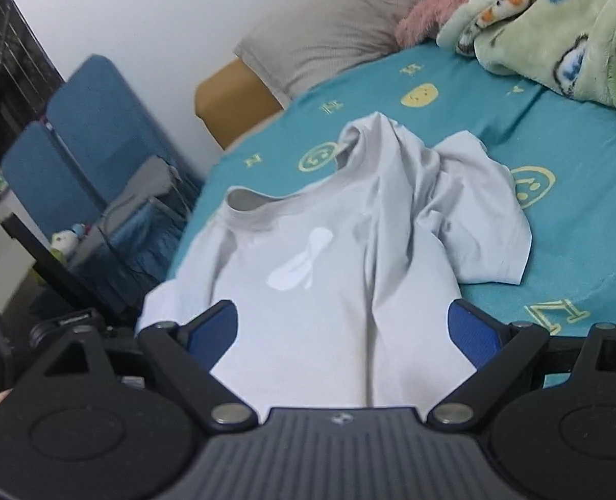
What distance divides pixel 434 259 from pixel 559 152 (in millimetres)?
199

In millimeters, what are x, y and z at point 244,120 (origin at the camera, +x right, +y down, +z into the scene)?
(-189, -369, 1041)

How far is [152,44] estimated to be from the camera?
1.048 m

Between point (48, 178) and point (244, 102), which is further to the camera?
point (48, 178)

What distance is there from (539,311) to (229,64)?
3.607ft

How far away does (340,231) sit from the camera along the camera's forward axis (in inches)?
14.84

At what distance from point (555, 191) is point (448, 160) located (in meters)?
0.125

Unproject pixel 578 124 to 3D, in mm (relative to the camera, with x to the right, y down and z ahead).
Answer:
(304, -136, 331)

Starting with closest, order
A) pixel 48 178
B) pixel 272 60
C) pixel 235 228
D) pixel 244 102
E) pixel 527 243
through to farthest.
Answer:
1. pixel 527 243
2. pixel 235 228
3. pixel 272 60
4. pixel 244 102
5. pixel 48 178

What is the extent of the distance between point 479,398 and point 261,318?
319mm

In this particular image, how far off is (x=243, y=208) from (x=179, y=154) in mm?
929

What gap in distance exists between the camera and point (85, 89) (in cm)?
110.4

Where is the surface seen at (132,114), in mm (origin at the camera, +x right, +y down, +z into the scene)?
(-624, -456, 1170)

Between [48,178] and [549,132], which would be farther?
[48,178]

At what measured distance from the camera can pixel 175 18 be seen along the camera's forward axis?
0.995 metres

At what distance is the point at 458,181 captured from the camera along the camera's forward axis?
0.357m

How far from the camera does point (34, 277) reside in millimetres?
1131

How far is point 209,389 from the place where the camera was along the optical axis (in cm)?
6.8

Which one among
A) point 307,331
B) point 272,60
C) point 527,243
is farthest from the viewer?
point 272,60

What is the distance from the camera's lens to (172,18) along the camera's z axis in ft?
3.259

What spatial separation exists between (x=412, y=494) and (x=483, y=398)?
0.090 ft

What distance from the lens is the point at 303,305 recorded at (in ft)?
1.122

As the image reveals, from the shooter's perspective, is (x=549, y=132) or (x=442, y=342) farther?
(x=549, y=132)
